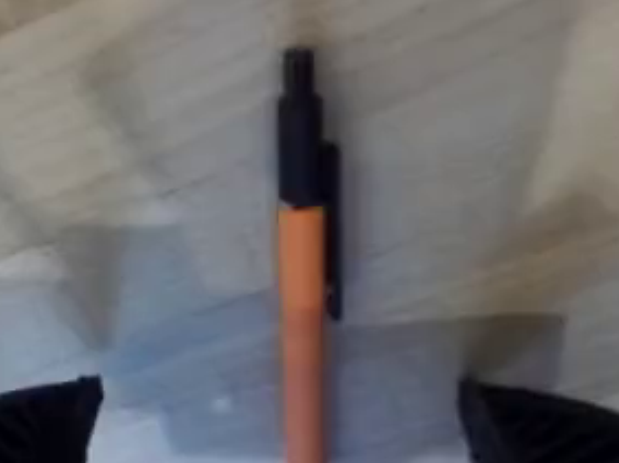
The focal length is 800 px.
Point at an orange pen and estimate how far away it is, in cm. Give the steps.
Pixel: (308, 220)
Edge pixels: (282, 310), (340, 309)
Apparent size = √((340 − 282)² + (310 − 309)²) = 58 px
Actual size ≈ 1.4 cm
Depth = focal length × actual size / apparent size = 800 × 1.4 / 58 = 19.3 cm
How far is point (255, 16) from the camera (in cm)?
16.9
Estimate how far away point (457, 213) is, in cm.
18.7
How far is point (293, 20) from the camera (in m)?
0.169
